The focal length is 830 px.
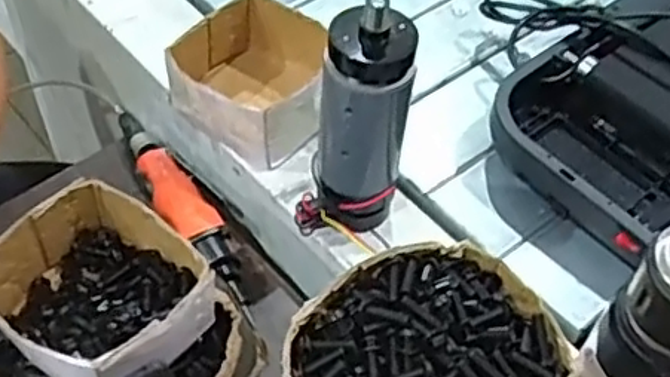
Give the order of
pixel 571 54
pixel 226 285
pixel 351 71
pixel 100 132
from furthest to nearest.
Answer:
pixel 100 132, pixel 571 54, pixel 226 285, pixel 351 71

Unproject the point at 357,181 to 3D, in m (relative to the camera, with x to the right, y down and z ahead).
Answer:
(0.019, -0.006, 0.717)

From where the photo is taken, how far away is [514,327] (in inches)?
19.52

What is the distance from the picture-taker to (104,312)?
66.4 cm

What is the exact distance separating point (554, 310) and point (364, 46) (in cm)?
29.7

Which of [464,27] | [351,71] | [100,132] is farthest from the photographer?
[100,132]

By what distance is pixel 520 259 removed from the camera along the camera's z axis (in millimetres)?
776

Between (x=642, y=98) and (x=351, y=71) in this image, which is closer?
(x=351, y=71)

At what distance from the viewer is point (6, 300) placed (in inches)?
26.97

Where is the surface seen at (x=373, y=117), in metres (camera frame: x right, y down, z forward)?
(0.031, -0.057, 0.667)

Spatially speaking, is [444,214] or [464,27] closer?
[444,214]

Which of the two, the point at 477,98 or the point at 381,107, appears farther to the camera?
the point at 477,98

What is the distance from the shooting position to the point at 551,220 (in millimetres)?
784

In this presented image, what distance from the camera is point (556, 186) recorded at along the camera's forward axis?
0.765 m

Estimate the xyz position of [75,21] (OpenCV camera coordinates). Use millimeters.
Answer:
(-317, -204, 1016)

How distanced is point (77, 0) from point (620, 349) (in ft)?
2.340

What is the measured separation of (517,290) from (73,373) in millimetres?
334

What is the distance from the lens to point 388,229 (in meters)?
0.771

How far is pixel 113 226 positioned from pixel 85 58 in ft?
1.326

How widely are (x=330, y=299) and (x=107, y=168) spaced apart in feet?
1.597

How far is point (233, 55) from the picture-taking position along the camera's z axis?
2.932 feet

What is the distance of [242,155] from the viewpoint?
0.818 m

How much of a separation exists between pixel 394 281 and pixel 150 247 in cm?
29.0
